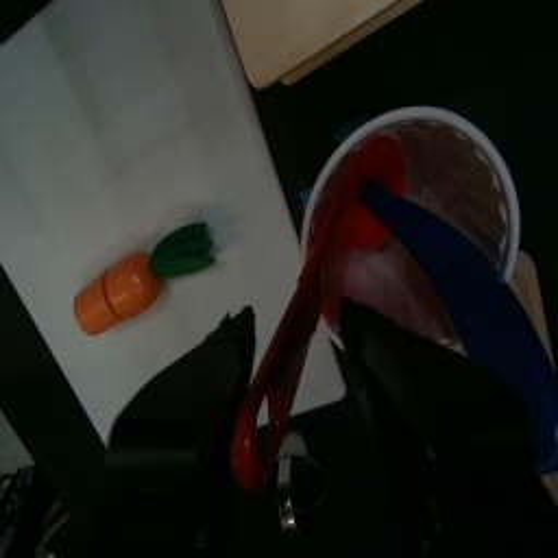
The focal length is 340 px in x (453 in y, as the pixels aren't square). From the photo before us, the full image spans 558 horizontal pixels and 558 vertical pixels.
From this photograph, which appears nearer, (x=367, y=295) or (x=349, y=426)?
(x=367, y=295)

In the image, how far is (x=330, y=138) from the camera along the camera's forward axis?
0.838ft

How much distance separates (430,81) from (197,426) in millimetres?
240

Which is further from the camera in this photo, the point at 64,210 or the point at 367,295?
the point at 64,210

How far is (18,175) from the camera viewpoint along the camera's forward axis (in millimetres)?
295

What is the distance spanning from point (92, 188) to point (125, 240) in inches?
1.63

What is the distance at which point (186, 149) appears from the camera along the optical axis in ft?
0.884

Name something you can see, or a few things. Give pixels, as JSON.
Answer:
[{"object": "upright red knife", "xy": [304, 330]}]

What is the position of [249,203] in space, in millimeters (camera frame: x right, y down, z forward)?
(-25, -44, 277)

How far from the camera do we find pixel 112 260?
308 mm

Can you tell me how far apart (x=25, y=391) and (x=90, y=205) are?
19.9 centimetres

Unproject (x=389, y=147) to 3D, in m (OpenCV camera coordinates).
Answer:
(0.070, -0.063, 0.220)

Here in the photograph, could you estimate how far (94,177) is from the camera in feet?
0.939

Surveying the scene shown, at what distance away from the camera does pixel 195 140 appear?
0.876ft

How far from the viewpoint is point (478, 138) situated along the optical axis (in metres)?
0.145

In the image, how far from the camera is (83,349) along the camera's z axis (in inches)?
13.54

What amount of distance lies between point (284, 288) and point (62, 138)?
0.206 m
